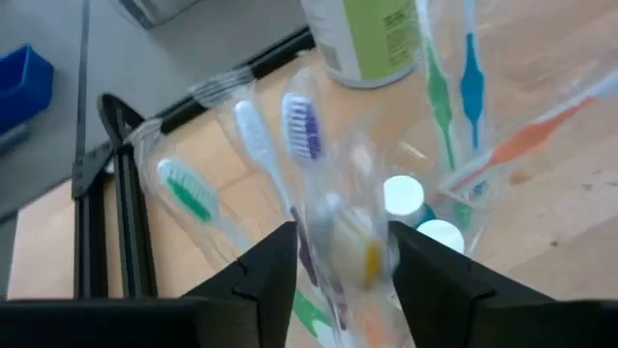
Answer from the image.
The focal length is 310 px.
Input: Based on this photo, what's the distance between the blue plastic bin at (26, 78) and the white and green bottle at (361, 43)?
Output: About 2.895 m
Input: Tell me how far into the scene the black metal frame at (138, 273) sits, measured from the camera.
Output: About 0.288 m
